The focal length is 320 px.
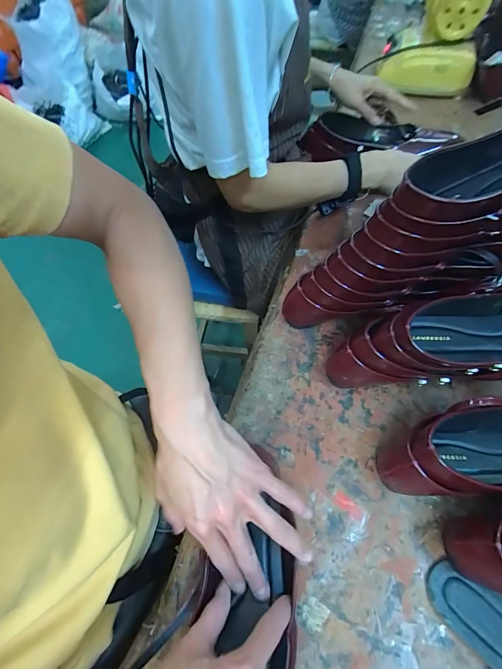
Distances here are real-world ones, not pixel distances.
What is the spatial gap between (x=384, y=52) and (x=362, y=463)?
1.014 meters

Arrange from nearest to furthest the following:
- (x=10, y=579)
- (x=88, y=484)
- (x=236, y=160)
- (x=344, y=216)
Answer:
(x=10, y=579)
(x=88, y=484)
(x=236, y=160)
(x=344, y=216)

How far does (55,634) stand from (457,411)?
0.431 meters

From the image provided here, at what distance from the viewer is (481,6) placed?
2.253 feet

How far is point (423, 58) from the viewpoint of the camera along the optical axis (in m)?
0.757

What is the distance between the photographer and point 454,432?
1.146 feet

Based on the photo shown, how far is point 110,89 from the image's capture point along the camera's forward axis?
2170mm

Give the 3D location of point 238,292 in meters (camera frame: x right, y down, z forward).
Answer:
(-0.026, -0.087, 0.658)

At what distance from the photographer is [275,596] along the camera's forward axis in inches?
11.77

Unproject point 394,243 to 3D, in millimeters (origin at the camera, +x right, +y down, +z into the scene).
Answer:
(149, -95, 328)

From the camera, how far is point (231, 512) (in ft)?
0.901

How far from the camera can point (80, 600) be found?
29.8 centimetres

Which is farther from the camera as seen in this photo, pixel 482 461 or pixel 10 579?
pixel 482 461

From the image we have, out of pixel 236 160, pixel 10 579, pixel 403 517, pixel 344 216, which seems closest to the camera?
pixel 10 579

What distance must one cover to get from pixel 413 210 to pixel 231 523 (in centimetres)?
32.9

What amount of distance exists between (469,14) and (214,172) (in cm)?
76.9

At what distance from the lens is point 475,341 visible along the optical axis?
0.346 meters

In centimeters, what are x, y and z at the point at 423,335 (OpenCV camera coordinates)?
(19.6, 0.1, 35.9)

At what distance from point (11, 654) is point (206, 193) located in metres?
0.577

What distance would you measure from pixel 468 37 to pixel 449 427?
0.940 metres

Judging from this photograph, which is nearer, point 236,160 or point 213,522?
point 213,522

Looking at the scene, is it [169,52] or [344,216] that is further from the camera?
[344,216]

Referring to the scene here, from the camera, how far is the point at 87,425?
31.2 centimetres
